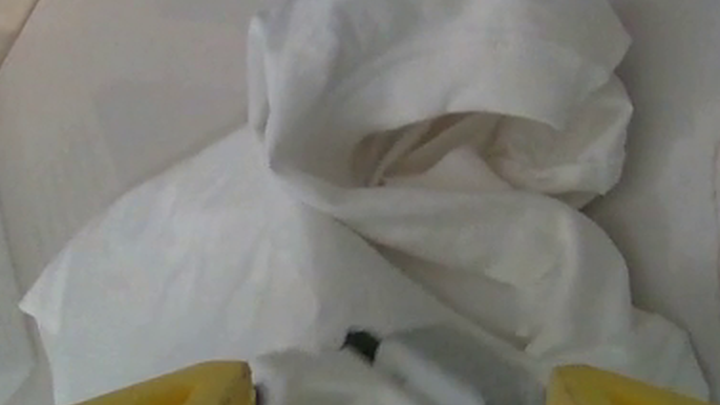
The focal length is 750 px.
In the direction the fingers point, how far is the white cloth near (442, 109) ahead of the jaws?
About 16.4 centimetres.
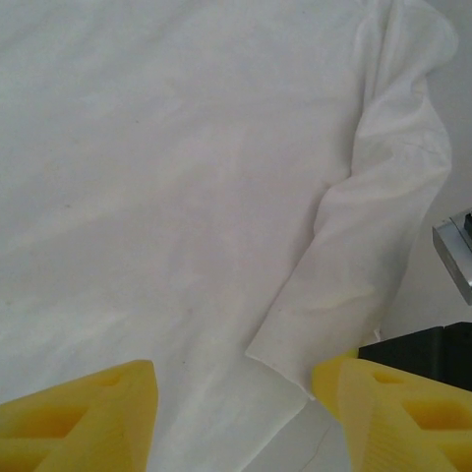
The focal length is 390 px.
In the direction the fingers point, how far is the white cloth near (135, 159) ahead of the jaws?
About 15.2 centimetres.
